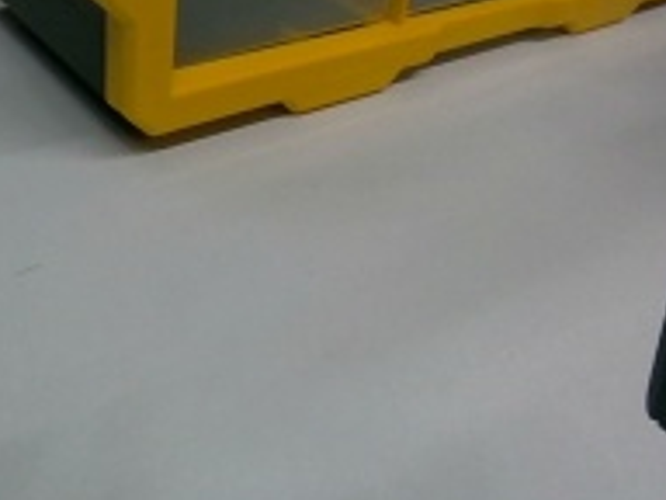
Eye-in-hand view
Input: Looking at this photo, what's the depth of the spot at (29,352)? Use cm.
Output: It's roughly 18.7 cm from the lens.
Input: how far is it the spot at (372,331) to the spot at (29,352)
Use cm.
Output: Approximately 9.5 cm.
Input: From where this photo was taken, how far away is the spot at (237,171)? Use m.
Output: Roughly 0.267 m from the viewpoint.
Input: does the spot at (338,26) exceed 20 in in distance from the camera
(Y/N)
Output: N
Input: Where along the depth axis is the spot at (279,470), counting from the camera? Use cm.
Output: That's 17.6 cm.
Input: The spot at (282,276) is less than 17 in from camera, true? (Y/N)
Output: Y
